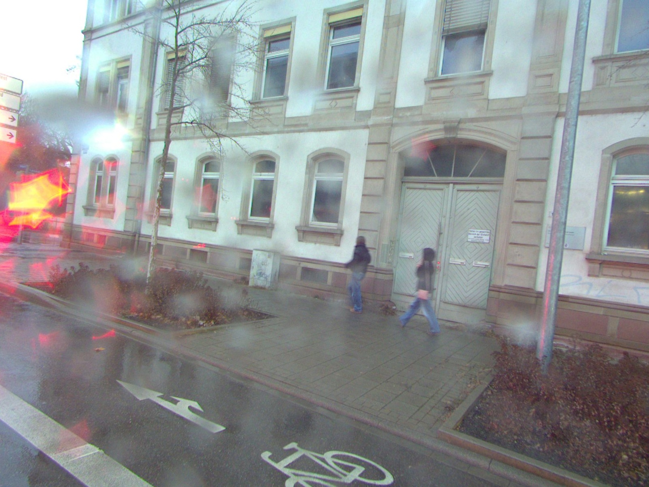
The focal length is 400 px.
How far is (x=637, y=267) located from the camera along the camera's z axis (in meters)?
7.03

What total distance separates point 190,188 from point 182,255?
2249 millimetres

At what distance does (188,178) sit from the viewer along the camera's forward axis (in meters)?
14.2

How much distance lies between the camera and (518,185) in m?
8.17

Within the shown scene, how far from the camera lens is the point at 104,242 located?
16793mm

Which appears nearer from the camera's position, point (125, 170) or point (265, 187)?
point (265, 187)

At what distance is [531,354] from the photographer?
5182 mm

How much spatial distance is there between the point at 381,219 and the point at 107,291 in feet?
20.0

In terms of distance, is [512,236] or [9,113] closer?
[512,236]

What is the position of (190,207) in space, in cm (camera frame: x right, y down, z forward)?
(-460, -119, 1403)

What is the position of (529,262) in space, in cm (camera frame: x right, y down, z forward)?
(415, 38, 795)

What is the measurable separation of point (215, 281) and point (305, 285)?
2910mm

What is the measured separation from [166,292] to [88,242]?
39.5 feet

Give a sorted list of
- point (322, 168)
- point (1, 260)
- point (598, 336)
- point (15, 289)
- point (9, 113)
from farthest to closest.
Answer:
1. point (9, 113)
2. point (1, 260)
3. point (322, 168)
4. point (15, 289)
5. point (598, 336)

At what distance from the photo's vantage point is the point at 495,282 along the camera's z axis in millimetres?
8387

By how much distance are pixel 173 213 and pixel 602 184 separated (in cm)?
1278

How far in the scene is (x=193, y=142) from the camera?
14166mm

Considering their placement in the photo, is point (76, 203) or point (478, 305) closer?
point (478, 305)

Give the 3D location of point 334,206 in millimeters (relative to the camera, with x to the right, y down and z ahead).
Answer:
(281, -947, 10796)

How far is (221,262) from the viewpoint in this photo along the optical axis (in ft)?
42.5

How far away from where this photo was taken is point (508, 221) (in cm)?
833

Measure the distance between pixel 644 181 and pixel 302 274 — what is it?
7.88m

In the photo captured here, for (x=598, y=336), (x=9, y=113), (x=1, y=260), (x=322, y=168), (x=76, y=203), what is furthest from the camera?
(x=76, y=203)
